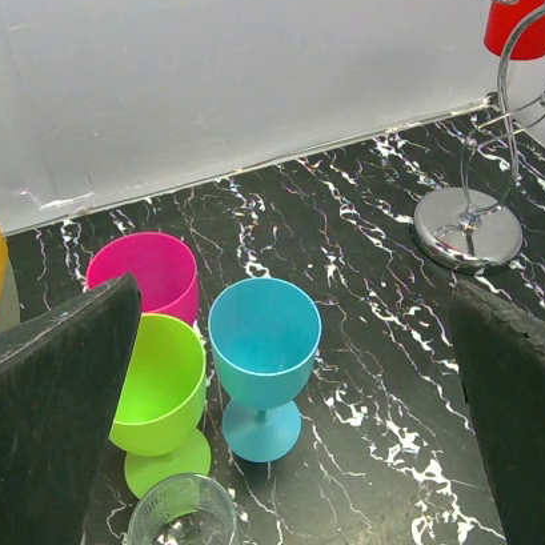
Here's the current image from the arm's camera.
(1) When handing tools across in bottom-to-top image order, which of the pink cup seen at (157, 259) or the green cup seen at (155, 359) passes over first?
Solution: The green cup.
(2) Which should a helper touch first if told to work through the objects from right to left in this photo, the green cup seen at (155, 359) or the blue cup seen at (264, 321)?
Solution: The blue cup.
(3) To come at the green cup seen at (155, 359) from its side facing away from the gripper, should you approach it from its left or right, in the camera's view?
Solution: Left.
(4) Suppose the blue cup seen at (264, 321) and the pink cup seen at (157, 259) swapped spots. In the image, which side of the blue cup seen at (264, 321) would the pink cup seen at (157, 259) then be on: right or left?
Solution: Right.
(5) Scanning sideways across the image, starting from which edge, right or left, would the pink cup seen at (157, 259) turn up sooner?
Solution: Left.
